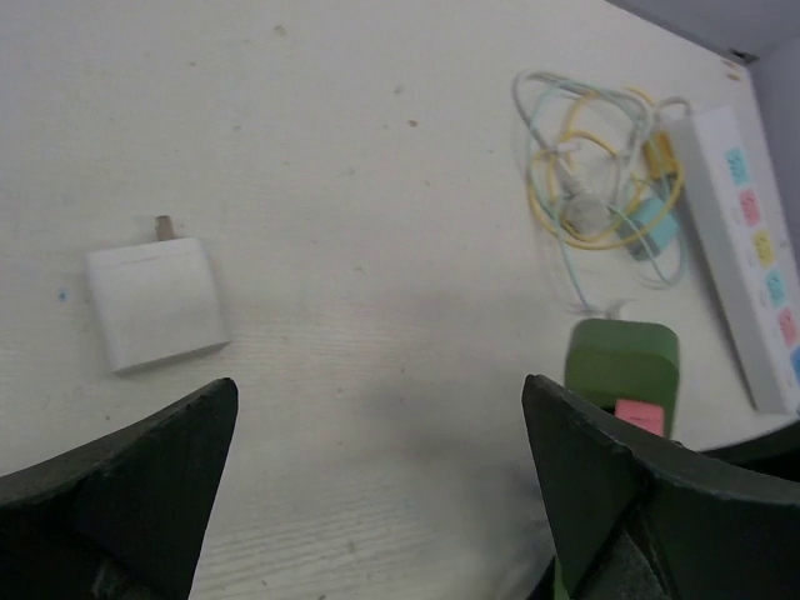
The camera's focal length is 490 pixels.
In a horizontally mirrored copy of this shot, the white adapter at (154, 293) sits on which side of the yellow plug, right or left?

right

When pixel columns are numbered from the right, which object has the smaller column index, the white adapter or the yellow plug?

the yellow plug

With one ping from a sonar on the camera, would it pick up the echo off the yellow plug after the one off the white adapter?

yes

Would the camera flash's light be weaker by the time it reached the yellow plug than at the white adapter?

yes

